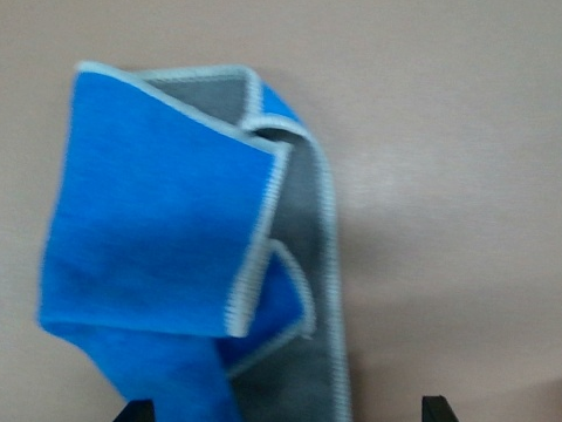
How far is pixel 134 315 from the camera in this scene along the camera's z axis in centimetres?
16.8

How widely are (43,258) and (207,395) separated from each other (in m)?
0.09

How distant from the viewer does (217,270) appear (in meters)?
0.18

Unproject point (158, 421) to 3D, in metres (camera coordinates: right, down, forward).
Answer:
(-0.055, 0.095, 0.204)

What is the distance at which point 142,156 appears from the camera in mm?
213

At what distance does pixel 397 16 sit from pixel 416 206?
95 mm

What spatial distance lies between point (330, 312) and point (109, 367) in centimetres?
10.3

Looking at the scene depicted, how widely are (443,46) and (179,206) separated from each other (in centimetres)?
15.0

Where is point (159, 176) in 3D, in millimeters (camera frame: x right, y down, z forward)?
(-54, -15, 212)

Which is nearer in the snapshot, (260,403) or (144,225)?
(144,225)

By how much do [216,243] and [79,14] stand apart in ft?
0.47

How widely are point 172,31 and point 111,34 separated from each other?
31 mm

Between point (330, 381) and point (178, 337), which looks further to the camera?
point (330, 381)

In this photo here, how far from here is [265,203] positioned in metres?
0.22

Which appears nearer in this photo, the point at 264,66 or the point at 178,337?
the point at 178,337

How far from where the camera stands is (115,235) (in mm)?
192

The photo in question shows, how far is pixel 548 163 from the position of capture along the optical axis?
21.7cm

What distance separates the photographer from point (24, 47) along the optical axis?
0.25 m

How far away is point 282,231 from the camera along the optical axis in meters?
0.23

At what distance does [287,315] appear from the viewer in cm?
22.3

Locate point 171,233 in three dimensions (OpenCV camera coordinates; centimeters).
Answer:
(-4.6, 1.0, 19.9)
